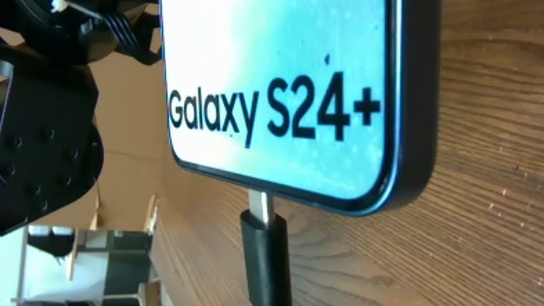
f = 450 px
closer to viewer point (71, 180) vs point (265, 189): point (265, 189)
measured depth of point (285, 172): 7.5 centimetres
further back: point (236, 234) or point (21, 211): point (236, 234)
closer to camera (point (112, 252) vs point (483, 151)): point (483, 151)
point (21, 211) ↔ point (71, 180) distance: 2.7 centimetres
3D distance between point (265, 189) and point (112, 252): 541.5 centimetres
